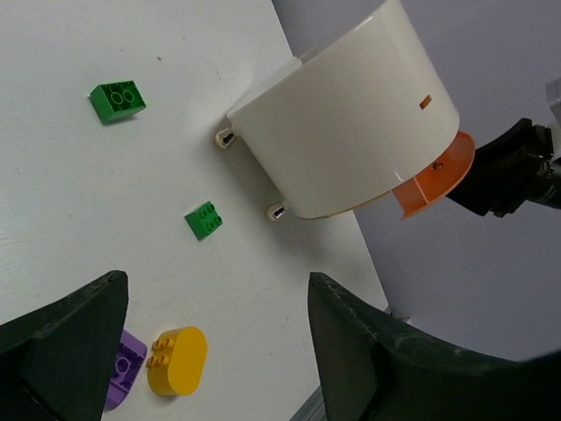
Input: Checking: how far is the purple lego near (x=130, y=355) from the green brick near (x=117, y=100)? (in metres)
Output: 0.25 m.
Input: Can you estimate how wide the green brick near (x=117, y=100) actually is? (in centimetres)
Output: 4 cm.
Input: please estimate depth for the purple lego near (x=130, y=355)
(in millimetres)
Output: 342 mm.
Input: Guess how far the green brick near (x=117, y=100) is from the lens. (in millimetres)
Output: 408 mm.
